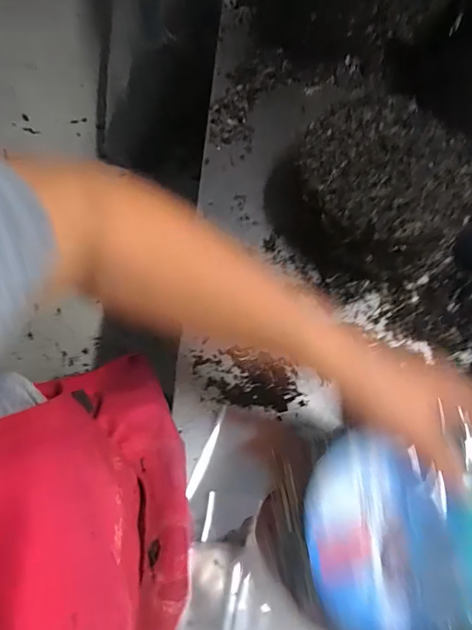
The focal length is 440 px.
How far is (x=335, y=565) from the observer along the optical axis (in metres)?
0.330

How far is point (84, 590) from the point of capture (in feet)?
0.772

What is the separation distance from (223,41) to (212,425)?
2.108 ft

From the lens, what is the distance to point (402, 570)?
32.6cm

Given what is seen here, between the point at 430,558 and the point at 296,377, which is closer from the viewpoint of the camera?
the point at 430,558

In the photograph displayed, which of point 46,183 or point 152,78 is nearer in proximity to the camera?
point 46,183

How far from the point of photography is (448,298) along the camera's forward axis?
0.539 m

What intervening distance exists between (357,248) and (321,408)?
0.608 feet

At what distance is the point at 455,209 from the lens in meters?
0.490

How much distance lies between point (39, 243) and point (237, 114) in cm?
48.5

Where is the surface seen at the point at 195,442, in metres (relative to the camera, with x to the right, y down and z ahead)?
(-0.043, 0.137, 0.474)

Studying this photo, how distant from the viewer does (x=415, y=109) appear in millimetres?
552

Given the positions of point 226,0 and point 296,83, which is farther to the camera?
point 226,0

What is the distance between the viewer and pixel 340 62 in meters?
0.708

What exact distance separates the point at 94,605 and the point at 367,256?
1.363 ft

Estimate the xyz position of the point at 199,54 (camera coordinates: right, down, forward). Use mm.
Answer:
(-86, -630, 1089)

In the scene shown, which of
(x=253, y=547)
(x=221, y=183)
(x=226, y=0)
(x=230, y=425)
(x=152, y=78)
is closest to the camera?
(x=253, y=547)

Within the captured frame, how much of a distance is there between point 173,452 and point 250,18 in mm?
714

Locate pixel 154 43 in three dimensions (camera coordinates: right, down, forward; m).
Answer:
(-0.203, -0.683, 1.140)

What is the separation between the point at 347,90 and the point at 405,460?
0.591 metres

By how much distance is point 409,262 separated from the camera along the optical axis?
1.711ft

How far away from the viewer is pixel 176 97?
3.820 feet

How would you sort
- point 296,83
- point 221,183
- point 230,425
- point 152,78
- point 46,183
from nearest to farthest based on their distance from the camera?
point 46,183
point 230,425
point 221,183
point 296,83
point 152,78
